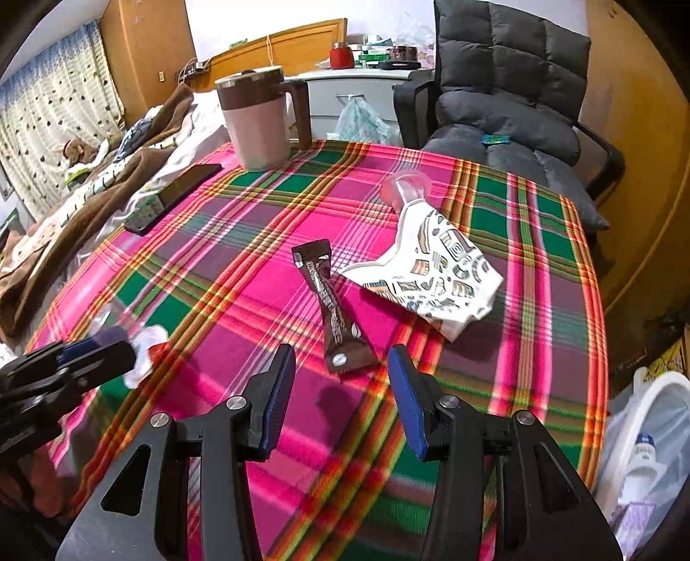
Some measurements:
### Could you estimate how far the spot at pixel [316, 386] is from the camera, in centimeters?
13.7 cm

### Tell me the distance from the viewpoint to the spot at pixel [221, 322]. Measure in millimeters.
171 mm

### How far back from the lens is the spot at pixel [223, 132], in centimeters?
67.5 cm

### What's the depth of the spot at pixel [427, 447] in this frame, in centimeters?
6.2 cm

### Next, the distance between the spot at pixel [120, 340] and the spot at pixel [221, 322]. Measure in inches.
2.9 in

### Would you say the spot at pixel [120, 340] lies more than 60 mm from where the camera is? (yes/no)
yes

